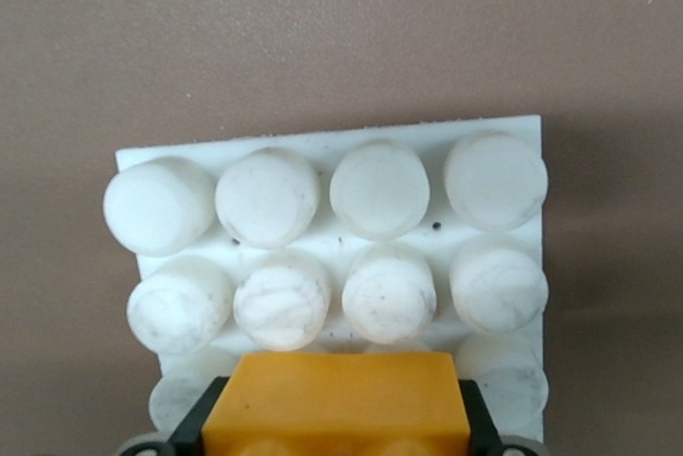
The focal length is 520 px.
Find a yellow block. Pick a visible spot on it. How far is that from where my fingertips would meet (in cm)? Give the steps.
Where the fingertips would meet: pixel (345, 402), depth ≈ 16.4 cm
Yellow block: pixel (315, 437), depth ≈ 11.7 cm
Ahead = object depth - fingertip depth = 11.7 - 16.4 = -4.7 cm
Right of the fingertips ≈ -0.4 cm
Down from the fingertips ≈ -1.0 cm
Distance = sqrt(ahead^2 + right^2 + down^2) = sqrt((-4.7)^2 + (-0.4)^2 + (-1.0)^2) = 4.8 cm
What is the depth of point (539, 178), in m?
0.14
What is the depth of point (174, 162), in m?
0.15
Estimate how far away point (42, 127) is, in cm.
16.2
